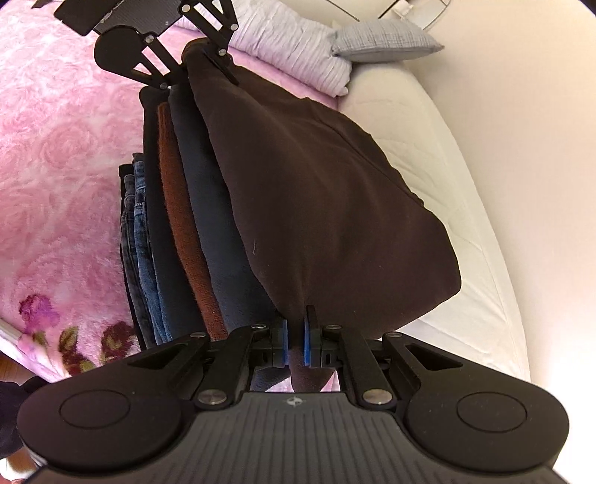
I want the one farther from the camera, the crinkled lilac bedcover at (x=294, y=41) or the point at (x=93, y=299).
crinkled lilac bedcover at (x=294, y=41)
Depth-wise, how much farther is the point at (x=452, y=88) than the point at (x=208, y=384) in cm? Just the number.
72.2
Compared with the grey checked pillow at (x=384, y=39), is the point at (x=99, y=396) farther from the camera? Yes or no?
No
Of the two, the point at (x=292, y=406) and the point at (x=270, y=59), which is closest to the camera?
point at (x=292, y=406)
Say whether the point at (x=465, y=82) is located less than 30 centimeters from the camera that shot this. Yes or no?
No
